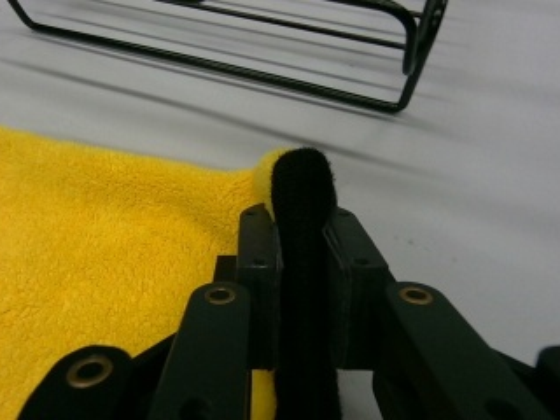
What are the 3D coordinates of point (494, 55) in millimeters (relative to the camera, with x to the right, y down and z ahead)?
(96, -69, 174)

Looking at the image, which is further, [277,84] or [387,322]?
[277,84]

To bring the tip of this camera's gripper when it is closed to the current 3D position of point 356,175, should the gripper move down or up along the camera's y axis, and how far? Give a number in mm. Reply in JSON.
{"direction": "up", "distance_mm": 19}

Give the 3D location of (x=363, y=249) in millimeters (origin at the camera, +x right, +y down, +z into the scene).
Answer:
(17, 8, 78)

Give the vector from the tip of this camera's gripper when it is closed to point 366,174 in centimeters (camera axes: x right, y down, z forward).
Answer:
(3.0, -2.0, 3.3)

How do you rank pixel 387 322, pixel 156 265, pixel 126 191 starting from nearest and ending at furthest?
pixel 387 322 → pixel 156 265 → pixel 126 191

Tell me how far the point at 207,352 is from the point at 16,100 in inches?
7.02

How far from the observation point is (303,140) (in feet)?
0.506

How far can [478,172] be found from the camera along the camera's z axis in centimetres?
14.5

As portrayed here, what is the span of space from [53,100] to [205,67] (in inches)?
2.85

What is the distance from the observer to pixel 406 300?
0.067 m

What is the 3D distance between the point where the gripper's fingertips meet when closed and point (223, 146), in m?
0.059

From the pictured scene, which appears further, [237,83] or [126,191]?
[237,83]

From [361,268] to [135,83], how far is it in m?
0.150

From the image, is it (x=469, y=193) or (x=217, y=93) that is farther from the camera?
(x=217, y=93)

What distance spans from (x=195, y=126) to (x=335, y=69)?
0.225 ft

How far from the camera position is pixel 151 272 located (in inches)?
4.04

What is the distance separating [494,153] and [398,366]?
0.115 metres

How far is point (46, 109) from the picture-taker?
0.168 metres

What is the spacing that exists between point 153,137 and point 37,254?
64 millimetres

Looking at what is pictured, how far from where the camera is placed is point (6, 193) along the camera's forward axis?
135 mm

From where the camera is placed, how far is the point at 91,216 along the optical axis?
0.129 meters

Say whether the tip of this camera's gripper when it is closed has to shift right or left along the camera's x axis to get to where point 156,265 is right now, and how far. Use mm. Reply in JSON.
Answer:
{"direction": "left", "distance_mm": 37}

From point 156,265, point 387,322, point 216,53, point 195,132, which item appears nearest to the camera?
point 387,322

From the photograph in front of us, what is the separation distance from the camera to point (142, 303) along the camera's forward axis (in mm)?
109

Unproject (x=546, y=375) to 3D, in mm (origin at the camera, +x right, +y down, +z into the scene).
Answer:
(38, 24, 56)

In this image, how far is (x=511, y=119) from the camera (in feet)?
0.512
